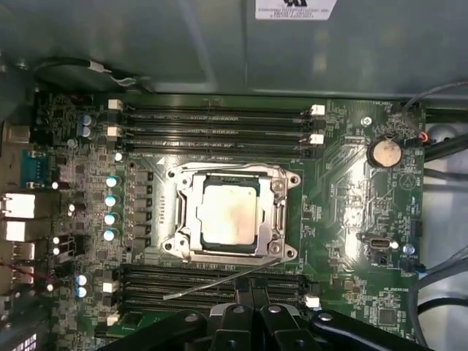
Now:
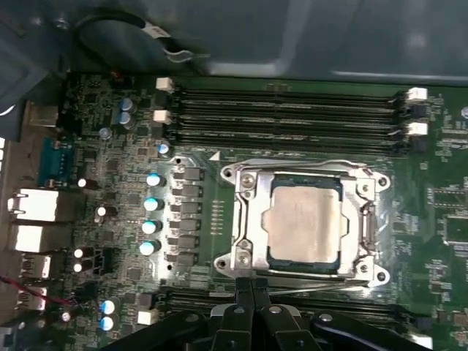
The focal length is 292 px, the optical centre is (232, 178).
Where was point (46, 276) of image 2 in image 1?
[32, 258]
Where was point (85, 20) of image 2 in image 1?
[40, 66]
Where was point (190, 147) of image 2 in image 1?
[141, 153]
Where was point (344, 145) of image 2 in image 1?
[264, 150]
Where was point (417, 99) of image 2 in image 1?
[317, 114]
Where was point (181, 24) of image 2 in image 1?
[119, 62]
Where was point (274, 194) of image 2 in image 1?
[206, 192]
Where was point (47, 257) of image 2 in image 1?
[32, 244]
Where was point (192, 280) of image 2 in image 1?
[146, 258]
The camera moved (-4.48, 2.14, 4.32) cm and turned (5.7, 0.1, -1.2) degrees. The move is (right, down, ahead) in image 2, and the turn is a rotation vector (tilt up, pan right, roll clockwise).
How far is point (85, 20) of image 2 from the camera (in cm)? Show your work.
Same point in image 1: (40, 66)
Lens distortion: small
Corrected for the turn = (40, 66) rotated by (-5.7, -0.1, 1.2) degrees = (48, 94)
Disparity in y = 94 - 20 = 74 px
Pixels from centre = 94 - 178 = -84 px
Depth = (focal length * move down - pixels from centre * move ahead) / disparity = (292 * 2.14 - (-84) * 4.32) / 74 = (624.88 - (-362.88)) / 74 = 987.76 / 74 = 13.3 cm
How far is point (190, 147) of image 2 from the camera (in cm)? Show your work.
Same point in image 1: (141, 153)
Lens distortion: small
Corrected for the turn = (141, 153) rotated by (-5.7, -0.1, 1.2) degrees = (141, 180)
Disparity in x = 141 - 190 = -49 px
Pixels from centre = 141 - 232 = -91 px
Depth = (focal length * move right - pixels from centre * move ahead) / disparity = (292 * (-4.48) - (-91) * 4.32) / (-49) = (-1308.16 - (-393.12)) / (-49) = -915.04 / (-49) = 18.7 cm
